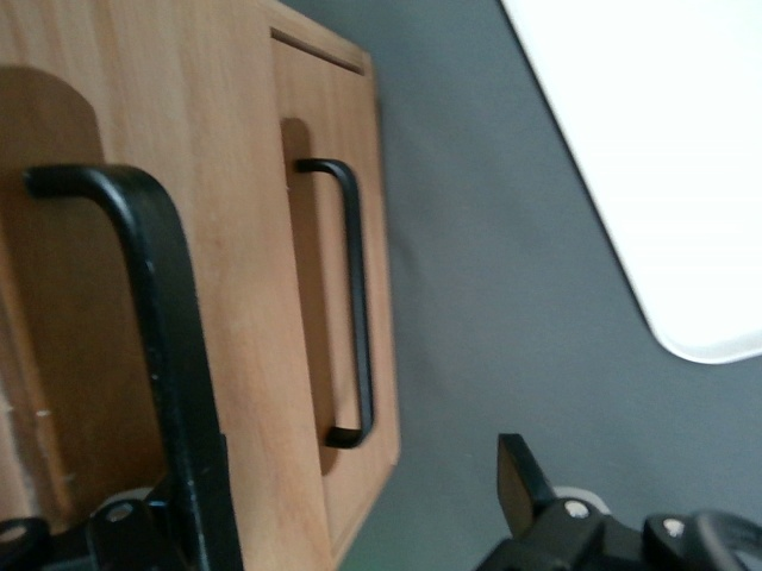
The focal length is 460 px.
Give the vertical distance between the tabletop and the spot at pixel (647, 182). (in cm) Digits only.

0.0

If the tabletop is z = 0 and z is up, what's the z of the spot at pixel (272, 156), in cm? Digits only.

17.5

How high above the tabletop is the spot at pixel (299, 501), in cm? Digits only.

19.2

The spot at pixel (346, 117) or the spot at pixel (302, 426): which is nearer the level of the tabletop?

spot at pixel (346, 117)

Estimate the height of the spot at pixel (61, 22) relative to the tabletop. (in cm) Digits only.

25.8

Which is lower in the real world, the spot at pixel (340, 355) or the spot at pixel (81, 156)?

spot at pixel (340, 355)

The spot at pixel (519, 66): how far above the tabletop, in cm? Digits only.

0.0

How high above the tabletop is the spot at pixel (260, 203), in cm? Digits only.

18.8

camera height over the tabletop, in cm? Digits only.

35.4

